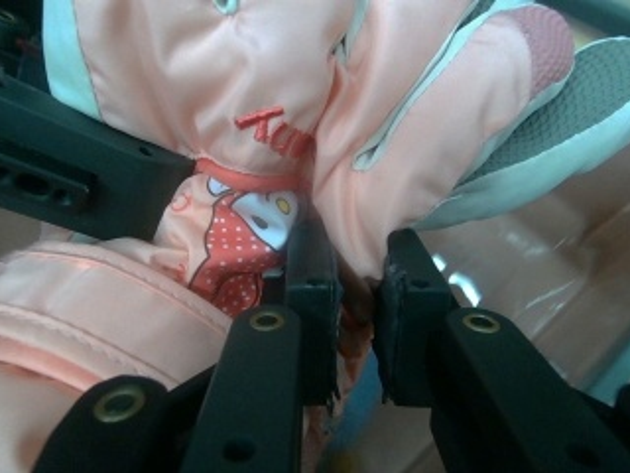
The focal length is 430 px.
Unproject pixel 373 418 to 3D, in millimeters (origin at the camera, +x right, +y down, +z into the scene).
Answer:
(23, 73, 171)

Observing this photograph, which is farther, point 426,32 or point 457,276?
point 457,276

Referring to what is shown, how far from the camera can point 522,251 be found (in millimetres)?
193

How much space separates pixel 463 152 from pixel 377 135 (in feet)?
0.056

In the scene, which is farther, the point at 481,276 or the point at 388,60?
the point at 481,276

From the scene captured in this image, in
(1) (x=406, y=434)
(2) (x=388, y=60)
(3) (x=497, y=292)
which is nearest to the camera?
(2) (x=388, y=60)

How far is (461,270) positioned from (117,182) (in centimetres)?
15.2

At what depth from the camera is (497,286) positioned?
0.616 ft

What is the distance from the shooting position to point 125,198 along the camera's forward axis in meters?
0.090

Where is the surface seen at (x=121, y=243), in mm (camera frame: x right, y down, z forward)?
(-44, 2, 96)

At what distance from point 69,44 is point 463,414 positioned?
3.98 inches

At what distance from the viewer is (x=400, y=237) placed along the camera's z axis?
91 mm

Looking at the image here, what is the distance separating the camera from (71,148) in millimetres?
81

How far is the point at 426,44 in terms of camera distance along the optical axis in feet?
0.262

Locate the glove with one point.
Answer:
(284,89)

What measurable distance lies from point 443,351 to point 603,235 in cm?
15.3

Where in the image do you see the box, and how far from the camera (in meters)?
(581, 259), 0.188 meters

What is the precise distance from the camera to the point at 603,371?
0.095 meters

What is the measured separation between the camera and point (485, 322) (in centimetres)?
6.9
